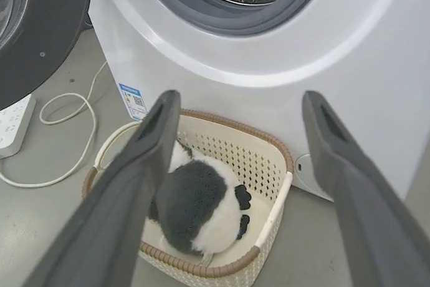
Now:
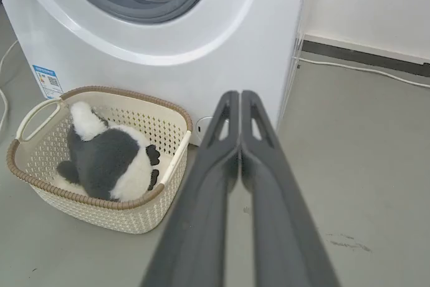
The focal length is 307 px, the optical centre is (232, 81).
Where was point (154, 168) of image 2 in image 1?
[244, 214]
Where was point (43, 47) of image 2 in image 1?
[129, 65]
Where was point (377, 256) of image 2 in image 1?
out of view
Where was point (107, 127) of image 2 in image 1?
[191, 158]
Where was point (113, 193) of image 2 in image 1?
[196, 244]
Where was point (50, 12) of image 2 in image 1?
[134, 27]
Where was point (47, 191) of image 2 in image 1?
hidden
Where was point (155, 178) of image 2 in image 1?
[245, 226]
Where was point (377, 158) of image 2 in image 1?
out of view
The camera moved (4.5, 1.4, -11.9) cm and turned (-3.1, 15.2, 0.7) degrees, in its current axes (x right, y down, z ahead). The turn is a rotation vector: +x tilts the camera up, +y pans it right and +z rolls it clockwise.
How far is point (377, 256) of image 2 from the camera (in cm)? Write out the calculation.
Match in image 1: out of view, so can't triangulate
Estimated depth ≈ 56.5 cm
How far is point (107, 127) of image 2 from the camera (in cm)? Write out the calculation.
Match in image 1: (191, 158)
Lens distortion: small
Without the rotation = (191, 158) rotated by (3.1, -15.2, -0.7) degrees = (105, 147)
Shift in y = 147 − 127 = 20 px
Pixels from centre = 147 − 81 = 66 px
Depth = (focal length × move down − pixels from centre × move ahead) / shift = (307 × 1.4 − 66 × (-11.9)) / 20 = (429.8 − (-785.4)) / 20 = 1215.2 / 20 = 60.8 cm
